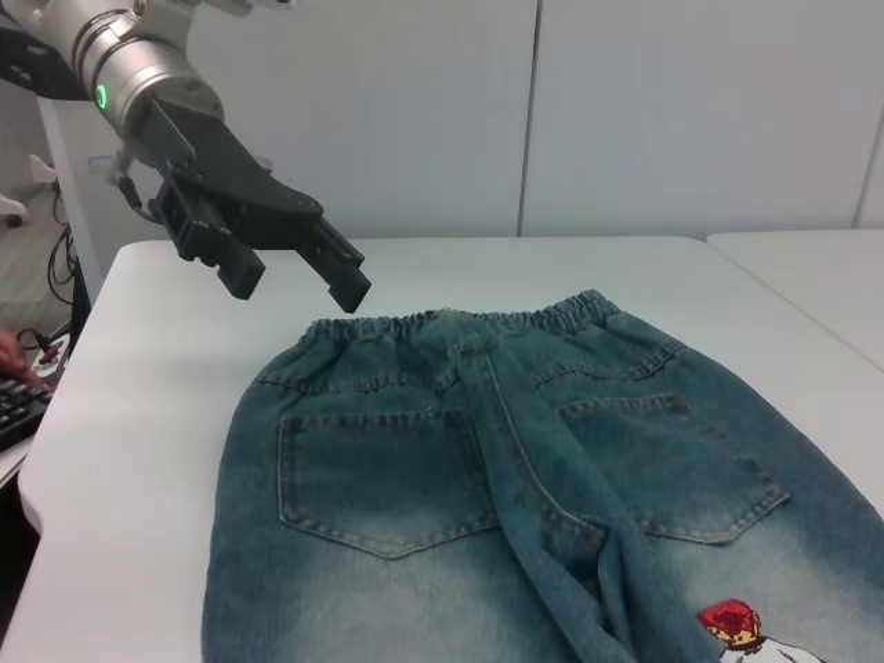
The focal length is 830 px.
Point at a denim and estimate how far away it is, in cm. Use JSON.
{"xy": [452, 484], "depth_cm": 44.5}
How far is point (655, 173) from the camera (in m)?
0.828
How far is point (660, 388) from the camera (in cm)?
54.9
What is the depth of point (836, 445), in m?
0.513
